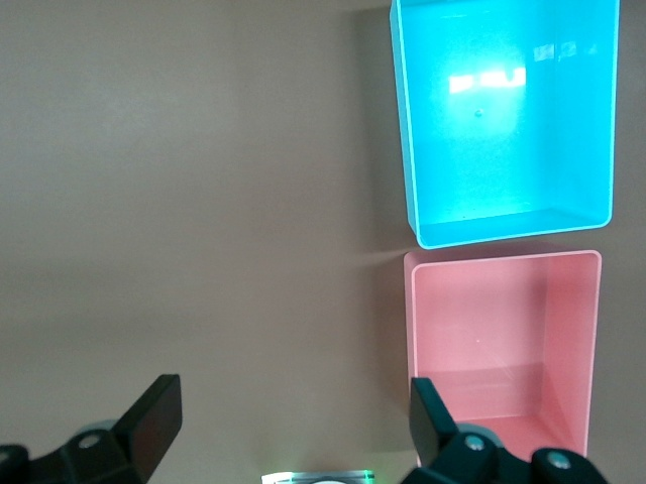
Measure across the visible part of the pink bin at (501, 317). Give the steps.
Physical size ≈ 24.6 cm
Edges: (408, 351), (593, 351)
Size in pixels = 593 - 408 = 185 px
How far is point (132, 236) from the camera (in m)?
0.584
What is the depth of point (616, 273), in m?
0.593
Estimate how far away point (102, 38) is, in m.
0.527
